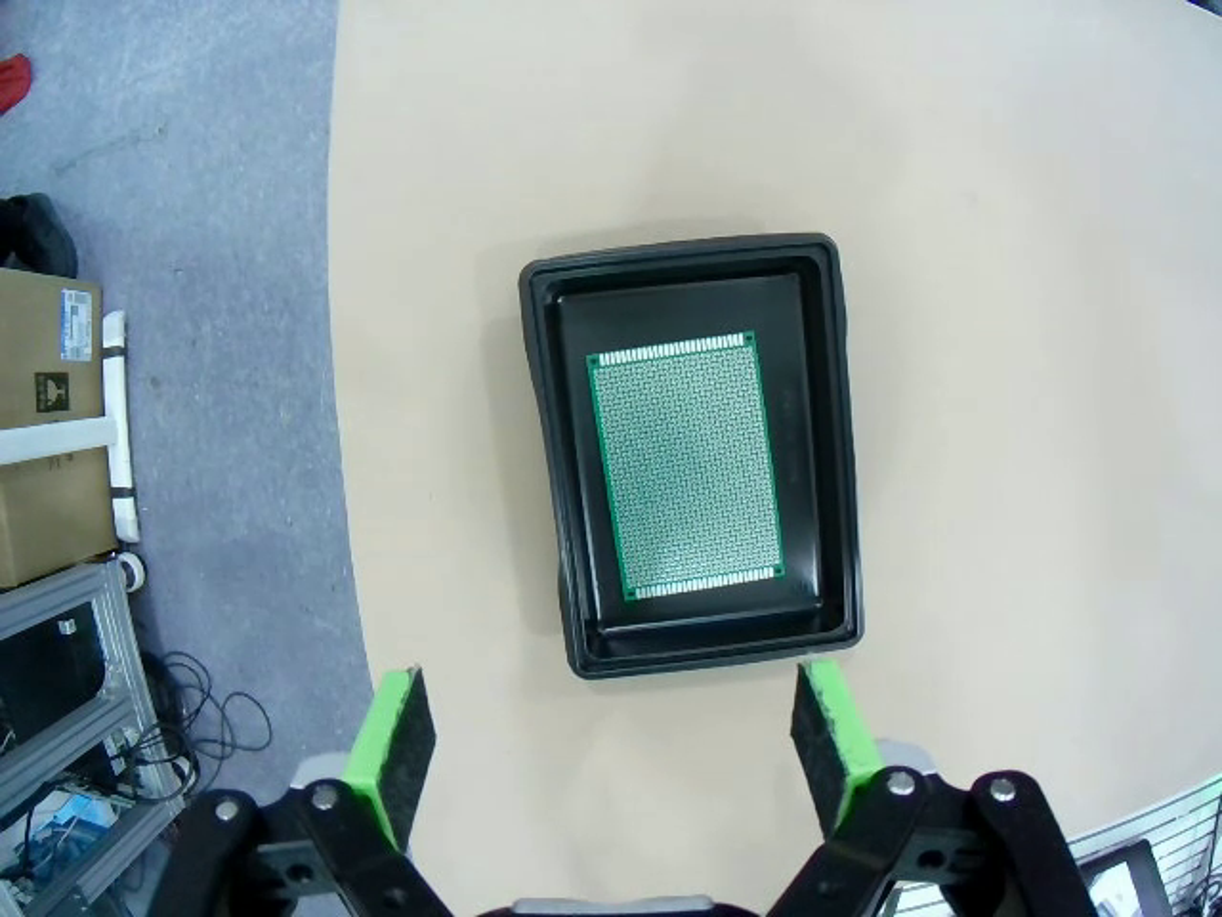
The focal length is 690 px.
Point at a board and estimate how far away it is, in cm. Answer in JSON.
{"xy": [686, 469], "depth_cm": 32.4}
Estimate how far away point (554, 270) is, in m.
0.282
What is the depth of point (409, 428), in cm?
32.5
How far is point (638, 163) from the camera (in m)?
0.307
